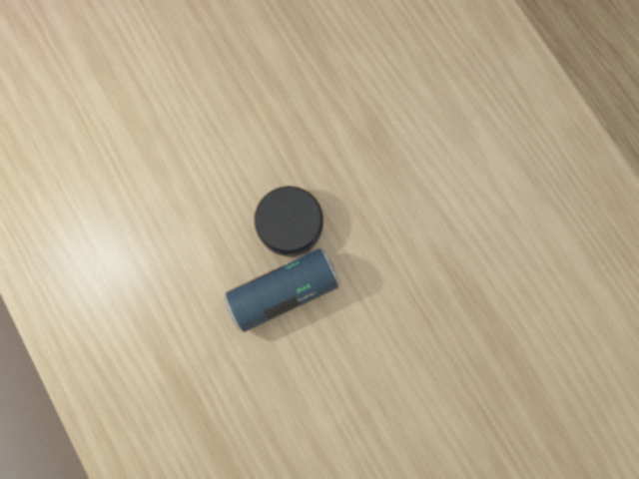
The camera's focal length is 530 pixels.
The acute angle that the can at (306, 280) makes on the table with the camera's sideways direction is 25 degrees.
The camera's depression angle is 80 degrees.
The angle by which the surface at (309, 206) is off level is 0 degrees.
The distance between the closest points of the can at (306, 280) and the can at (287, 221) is 0.5cm.
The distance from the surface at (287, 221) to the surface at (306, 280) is 8.0cm.
